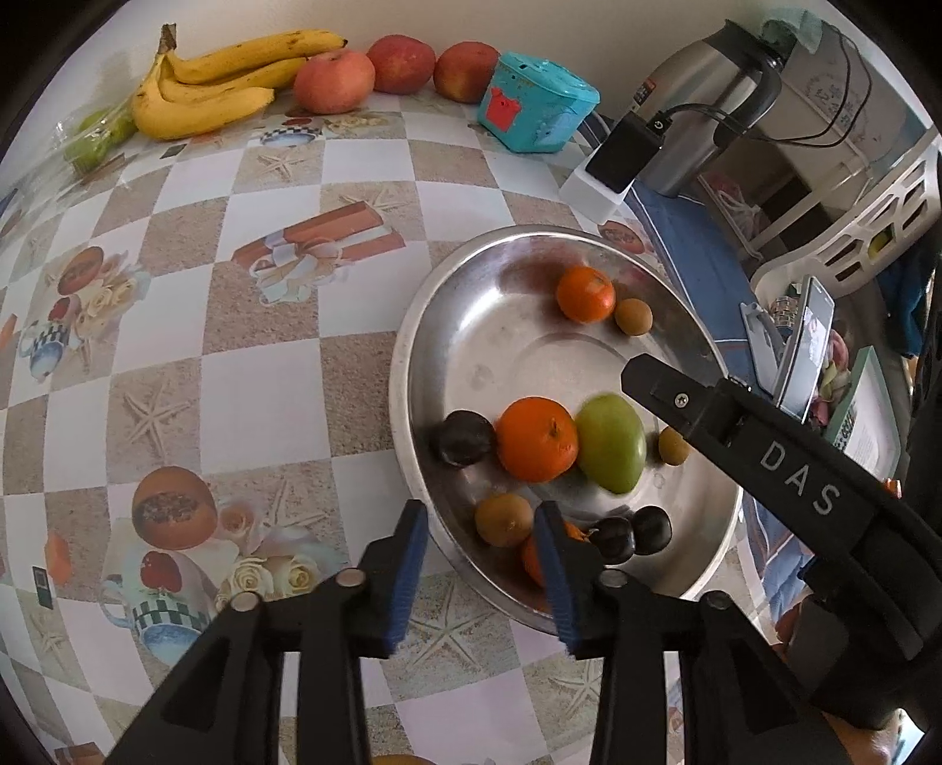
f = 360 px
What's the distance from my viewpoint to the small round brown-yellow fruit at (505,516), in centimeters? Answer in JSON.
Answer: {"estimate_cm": 15.1}
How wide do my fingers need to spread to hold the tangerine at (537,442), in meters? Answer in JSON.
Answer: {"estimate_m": 0.037}
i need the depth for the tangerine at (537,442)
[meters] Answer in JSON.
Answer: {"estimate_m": 0.155}
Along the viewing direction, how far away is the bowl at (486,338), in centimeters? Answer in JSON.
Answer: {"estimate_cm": 19.7}
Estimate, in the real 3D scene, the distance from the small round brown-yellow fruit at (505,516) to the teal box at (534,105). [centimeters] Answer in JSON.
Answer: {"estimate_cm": 30.9}
